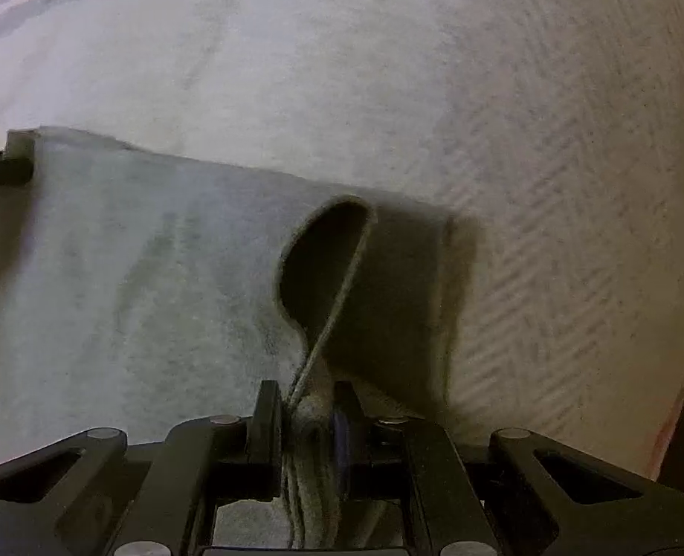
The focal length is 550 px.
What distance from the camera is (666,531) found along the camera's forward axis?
0.194 feet

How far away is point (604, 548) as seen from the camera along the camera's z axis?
0.06 m

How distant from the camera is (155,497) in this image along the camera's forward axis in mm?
69

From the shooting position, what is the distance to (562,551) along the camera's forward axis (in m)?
0.06

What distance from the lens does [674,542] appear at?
57mm

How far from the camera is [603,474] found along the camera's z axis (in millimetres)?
76

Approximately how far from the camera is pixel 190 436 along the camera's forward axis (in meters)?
0.09

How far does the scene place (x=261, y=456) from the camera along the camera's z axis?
8.9 cm
